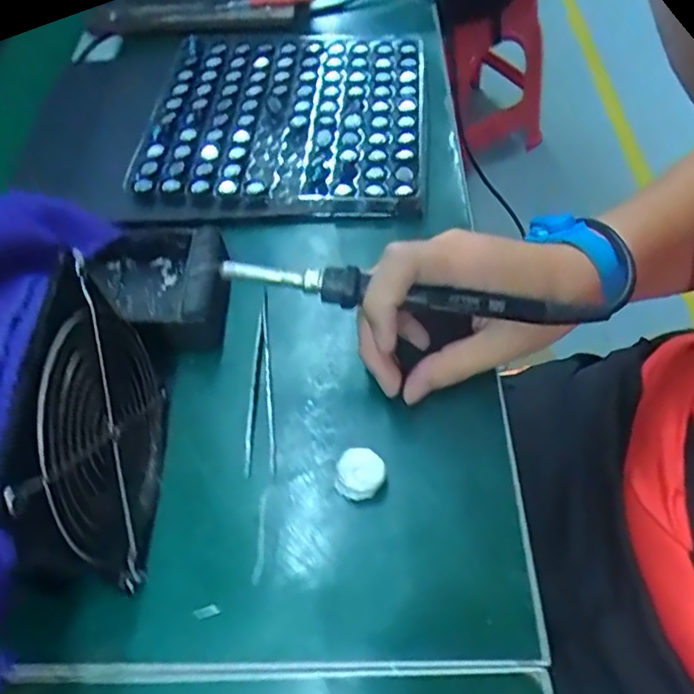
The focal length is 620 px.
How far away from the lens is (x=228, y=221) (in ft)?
1.38

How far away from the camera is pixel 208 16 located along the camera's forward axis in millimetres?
563

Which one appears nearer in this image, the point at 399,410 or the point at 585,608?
the point at 399,410

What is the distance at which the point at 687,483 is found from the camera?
1.268ft

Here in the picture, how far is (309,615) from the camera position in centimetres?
29.1

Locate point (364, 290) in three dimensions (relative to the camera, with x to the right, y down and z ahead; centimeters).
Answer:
(0.9, -2.8, 31.1)

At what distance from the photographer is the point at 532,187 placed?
5.166ft

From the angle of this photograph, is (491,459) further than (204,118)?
No

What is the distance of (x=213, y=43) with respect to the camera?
1.739 ft

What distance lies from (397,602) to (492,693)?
0.182 ft

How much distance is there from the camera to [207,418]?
34.8cm

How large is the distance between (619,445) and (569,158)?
130.8cm

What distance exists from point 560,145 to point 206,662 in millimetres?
1585

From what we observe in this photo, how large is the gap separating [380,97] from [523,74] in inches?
39.16

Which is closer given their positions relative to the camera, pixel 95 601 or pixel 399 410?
pixel 95 601

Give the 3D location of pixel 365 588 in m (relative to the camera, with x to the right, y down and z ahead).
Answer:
(0.009, 0.117, 0.300)

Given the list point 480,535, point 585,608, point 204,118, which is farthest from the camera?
point 204,118

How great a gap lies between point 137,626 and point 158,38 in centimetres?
47.0

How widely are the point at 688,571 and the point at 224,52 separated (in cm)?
52.1

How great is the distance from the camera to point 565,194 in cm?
162.5

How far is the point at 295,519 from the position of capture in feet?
1.03

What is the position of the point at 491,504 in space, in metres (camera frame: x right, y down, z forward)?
(0.075, 0.081, 0.318)

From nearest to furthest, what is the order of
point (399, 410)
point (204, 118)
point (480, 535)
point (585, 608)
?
point (480, 535) → point (399, 410) → point (585, 608) → point (204, 118)
